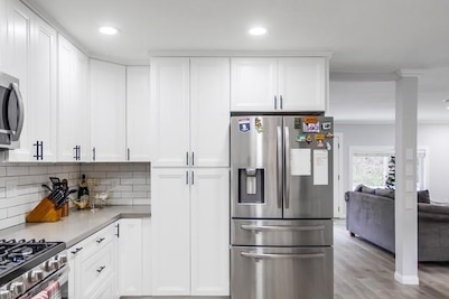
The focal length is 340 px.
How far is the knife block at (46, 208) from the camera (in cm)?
269.1
